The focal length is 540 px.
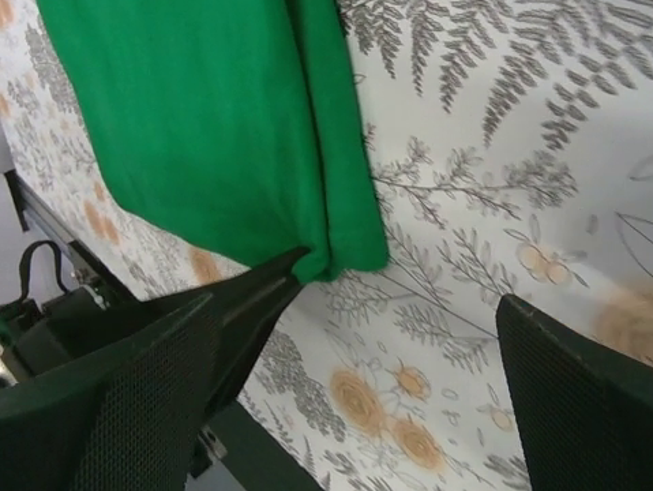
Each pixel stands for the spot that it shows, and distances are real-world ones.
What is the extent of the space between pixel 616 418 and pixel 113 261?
52.0cm

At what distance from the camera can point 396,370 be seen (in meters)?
0.254

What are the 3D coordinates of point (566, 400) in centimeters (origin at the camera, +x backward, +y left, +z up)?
(-9.6, -4.4, -2.9)

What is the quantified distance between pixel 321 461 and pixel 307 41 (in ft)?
0.880

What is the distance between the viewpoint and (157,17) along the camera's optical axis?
24.5 cm

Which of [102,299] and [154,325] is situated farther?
[102,299]

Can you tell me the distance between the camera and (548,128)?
15.1cm

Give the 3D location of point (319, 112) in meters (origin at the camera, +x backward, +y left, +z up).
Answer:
(-0.205, 0.002, 0.051)

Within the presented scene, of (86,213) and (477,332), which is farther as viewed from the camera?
(86,213)

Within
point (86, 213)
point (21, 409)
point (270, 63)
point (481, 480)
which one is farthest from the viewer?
point (86, 213)

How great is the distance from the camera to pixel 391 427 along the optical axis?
0.275 m

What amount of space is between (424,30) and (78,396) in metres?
0.145

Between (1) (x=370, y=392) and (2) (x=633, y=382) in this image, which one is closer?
(2) (x=633, y=382)

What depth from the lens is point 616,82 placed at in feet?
0.435

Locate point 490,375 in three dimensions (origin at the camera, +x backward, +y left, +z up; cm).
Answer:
(-20.8, -6.5, -5.1)

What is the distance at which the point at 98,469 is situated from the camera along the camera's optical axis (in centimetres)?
8.4

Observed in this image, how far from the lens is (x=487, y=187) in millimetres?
176

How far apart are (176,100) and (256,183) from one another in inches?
2.47

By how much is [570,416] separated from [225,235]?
8.75 inches

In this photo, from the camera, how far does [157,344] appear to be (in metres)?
0.107

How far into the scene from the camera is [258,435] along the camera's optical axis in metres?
0.420

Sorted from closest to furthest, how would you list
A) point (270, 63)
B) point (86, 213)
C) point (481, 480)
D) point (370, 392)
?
point (270, 63), point (481, 480), point (370, 392), point (86, 213)

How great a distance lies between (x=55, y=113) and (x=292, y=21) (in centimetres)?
38.8
